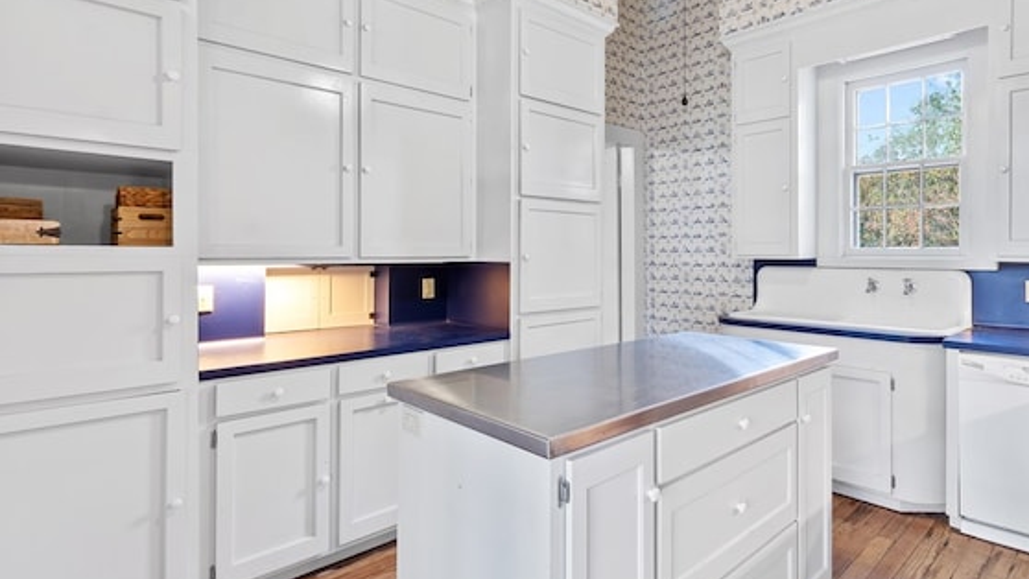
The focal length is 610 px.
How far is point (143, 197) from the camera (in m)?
2.053
